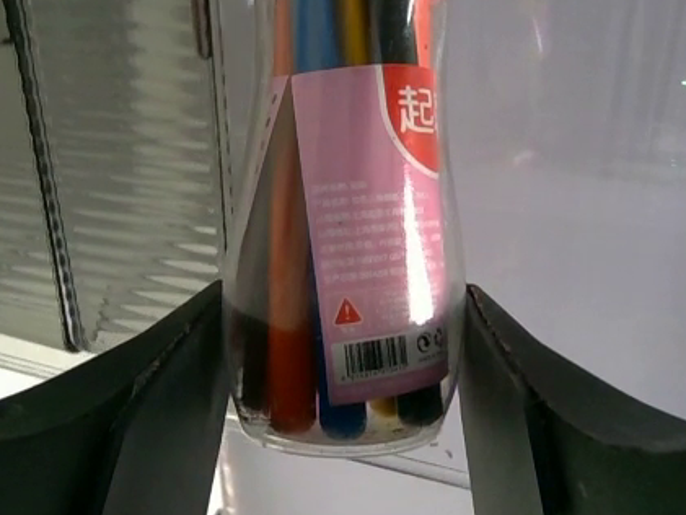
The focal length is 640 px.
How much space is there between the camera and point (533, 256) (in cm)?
37.1

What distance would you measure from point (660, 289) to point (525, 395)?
0.311 metres

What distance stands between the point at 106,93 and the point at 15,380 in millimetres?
141

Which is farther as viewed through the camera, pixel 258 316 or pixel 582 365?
pixel 582 365

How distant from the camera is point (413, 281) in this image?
0.372ft

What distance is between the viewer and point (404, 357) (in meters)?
0.111

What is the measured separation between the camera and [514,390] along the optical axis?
86 mm

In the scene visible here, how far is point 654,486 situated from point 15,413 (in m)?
0.067

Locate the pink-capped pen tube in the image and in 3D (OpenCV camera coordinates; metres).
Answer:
(347, 149), at (0.001, -0.019, 0.112)

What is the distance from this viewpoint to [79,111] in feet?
0.932

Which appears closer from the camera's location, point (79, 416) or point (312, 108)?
point (79, 416)

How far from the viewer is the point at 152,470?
93 mm

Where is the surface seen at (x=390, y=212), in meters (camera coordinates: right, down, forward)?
(0.008, -0.008, 0.113)

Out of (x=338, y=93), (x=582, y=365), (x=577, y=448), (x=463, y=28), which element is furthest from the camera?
(x=582, y=365)

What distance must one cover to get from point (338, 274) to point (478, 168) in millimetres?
261

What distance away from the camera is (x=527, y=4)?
30.4 cm

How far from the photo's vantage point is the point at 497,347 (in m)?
0.102

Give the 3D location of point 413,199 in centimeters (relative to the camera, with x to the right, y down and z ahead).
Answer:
(1.3, -1.0, 11.5)
